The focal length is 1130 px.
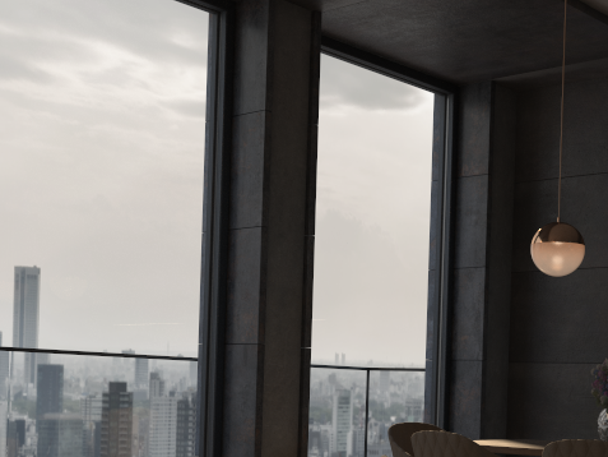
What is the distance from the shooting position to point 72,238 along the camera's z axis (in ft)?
18.0

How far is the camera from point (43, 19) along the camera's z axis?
5.49 meters

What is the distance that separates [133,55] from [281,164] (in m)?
0.90

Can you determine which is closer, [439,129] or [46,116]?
[46,116]

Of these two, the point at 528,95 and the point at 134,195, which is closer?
the point at 134,195

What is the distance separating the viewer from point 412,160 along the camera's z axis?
7.23 metres

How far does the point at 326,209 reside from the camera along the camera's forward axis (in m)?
6.66

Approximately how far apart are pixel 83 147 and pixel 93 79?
33cm

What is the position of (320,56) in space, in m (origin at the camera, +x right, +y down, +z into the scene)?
(0.10, -0.91, 6.29)

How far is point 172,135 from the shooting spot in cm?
594

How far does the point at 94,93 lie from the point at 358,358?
86.9 inches

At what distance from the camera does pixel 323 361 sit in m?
6.54

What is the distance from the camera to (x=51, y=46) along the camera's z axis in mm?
5502

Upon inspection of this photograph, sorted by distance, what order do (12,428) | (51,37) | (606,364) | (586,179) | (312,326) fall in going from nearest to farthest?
(606,364) < (12,428) < (51,37) < (312,326) < (586,179)

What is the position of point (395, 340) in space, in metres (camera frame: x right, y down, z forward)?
(0.57, 0.69, 7.00)

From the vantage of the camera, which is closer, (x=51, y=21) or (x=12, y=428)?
(x=12, y=428)

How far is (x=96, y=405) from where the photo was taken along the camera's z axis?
18.0 ft

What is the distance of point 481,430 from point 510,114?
6.93 feet

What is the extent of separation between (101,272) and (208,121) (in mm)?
1046

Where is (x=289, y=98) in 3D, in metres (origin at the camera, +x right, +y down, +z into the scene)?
(-0.06, -0.67, 6.15)

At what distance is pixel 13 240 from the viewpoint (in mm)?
5263

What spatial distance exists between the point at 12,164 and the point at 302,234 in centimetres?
156

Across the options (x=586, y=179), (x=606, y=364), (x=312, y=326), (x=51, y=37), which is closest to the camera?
(x=606, y=364)
